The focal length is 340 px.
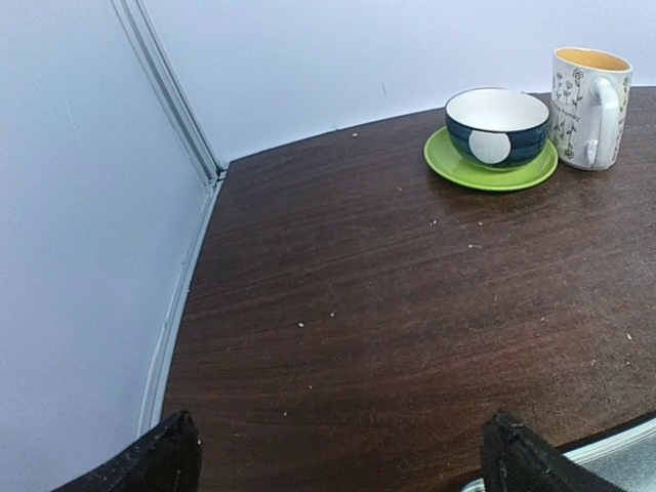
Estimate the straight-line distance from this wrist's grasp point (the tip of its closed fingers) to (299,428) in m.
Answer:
0.136

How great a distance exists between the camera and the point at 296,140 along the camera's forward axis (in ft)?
1.790

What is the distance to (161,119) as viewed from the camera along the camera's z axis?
43.8 centimetres

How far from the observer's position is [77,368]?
0.219 meters

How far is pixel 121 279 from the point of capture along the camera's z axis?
308 millimetres

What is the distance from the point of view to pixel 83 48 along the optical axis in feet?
0.889

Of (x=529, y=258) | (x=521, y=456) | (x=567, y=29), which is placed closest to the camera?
(x=521, y=456)

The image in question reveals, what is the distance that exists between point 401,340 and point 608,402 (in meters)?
0.154

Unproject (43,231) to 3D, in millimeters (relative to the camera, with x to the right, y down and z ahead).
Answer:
(-244, -21, 214)

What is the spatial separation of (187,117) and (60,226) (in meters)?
0.311

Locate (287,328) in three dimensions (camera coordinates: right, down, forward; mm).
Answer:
(-40, 58, 272)

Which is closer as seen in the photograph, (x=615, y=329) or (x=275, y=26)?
(x=615, y=329)

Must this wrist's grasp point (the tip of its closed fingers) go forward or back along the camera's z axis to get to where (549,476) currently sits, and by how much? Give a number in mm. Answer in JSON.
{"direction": "back", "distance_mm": 37}

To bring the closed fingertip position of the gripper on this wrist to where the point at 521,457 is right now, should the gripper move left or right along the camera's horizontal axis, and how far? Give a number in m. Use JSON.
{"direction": "right", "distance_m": 0.045}

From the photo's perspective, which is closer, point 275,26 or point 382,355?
point 382,355

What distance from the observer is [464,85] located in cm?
48.1

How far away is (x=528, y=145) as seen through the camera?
0.915 ft

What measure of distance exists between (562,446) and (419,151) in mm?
350

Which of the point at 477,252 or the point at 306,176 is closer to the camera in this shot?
the point at 477,252

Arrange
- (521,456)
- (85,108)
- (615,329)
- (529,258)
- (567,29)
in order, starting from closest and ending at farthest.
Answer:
(521,456) → (615,329) → (529,258) → (85,108) → (567,29)

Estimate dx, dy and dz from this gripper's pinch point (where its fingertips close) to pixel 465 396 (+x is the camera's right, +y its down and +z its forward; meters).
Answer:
(0.081, 0.036, 0.105)

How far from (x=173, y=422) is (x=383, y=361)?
0.171 metres

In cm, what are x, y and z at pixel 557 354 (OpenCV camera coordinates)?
(14.9, 6.6, 19.6)

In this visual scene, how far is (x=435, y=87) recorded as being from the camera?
1.595 ft

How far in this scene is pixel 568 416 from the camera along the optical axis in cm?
16.5

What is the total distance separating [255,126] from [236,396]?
16.91 inches

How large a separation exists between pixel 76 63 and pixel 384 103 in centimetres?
43.7
